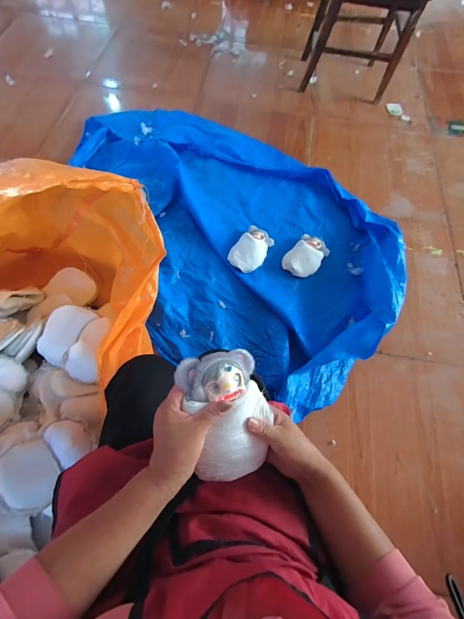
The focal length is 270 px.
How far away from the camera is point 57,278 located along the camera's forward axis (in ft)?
2.774

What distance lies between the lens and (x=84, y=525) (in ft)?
0.951

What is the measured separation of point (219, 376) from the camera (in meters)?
0.357

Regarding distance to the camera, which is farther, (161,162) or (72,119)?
(72,119)

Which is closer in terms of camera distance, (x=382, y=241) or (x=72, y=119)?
(x=382, y=241)

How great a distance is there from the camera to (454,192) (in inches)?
46.43

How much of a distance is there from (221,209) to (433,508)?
1167 mm

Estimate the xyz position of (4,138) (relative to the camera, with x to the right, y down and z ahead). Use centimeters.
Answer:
(-105.9, -79.8, 126.5)

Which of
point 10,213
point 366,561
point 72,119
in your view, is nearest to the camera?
point 366,561

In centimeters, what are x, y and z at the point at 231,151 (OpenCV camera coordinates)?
(-0.3, -70.0, 120.2)

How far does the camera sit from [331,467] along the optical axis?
384 mm

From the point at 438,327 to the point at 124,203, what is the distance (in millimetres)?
1090

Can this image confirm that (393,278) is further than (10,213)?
Yes

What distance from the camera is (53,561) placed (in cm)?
27.4

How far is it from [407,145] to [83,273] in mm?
1527

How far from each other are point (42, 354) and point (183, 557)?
0.652 metres

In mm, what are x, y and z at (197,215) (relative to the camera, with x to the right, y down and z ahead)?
(-129, -356, 1029)

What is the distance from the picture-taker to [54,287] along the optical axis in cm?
85.7

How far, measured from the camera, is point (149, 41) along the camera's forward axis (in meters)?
1.594

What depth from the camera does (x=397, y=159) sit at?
4.107 ft

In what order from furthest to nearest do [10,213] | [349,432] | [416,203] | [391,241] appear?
[416,203]
[391,241]
[349,432]
[10,213]

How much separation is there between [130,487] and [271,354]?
60.2 cm

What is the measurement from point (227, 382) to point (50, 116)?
164.9cm
